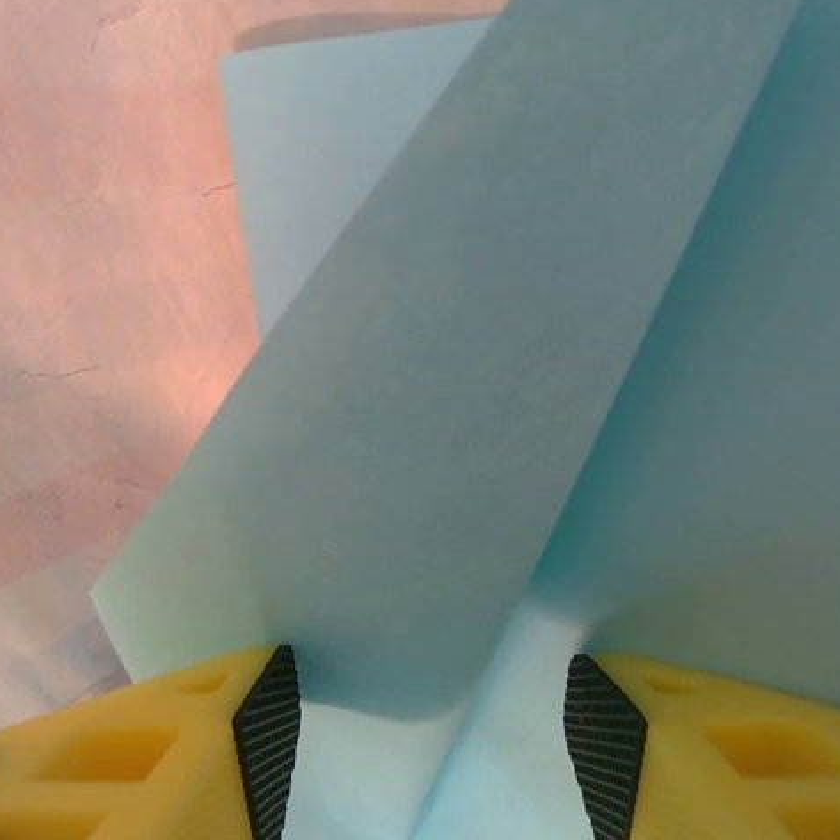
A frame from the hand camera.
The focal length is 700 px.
To line the gripper up with the paper located at (579, 343), it should move 13 millimetres right and 49 millimetres up.
